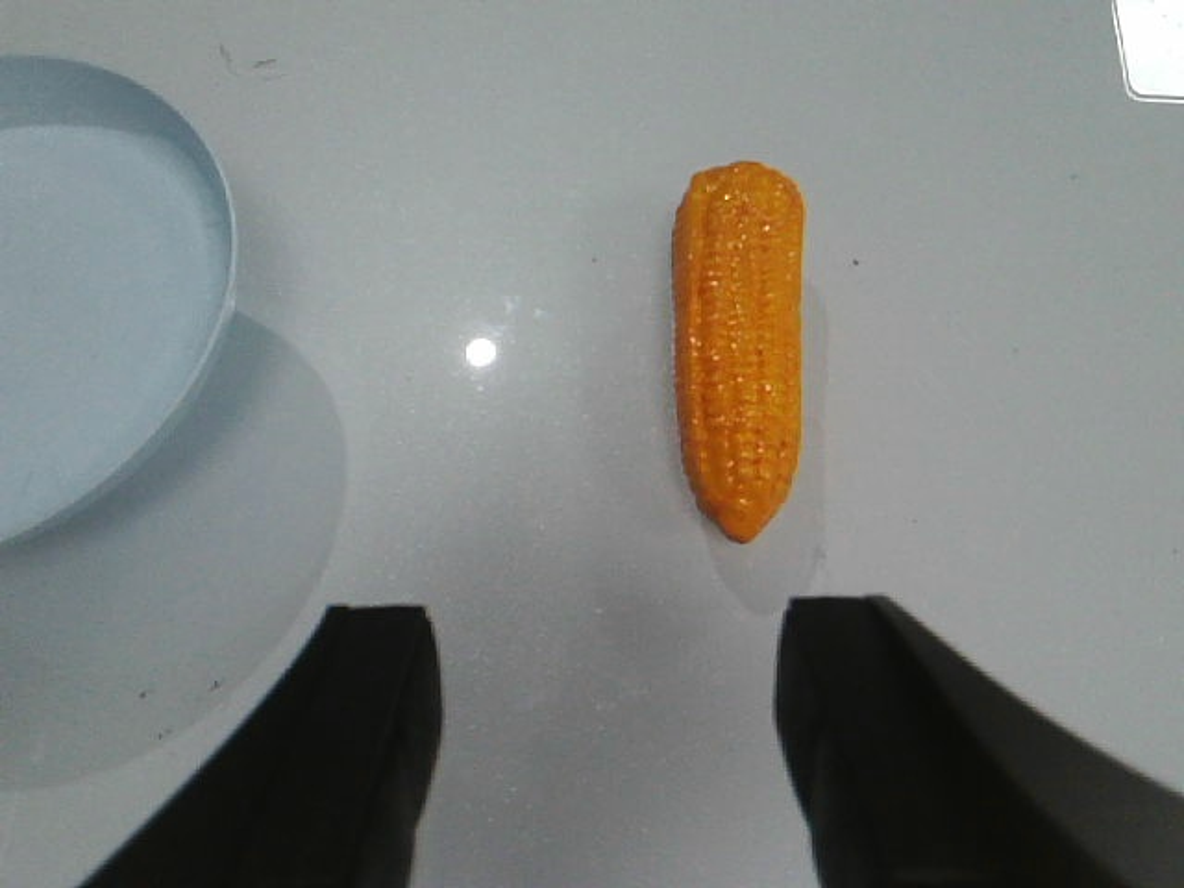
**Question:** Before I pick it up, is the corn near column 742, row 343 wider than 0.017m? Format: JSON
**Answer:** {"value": true}

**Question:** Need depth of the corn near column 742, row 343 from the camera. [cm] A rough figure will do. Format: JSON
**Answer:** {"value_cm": 29}

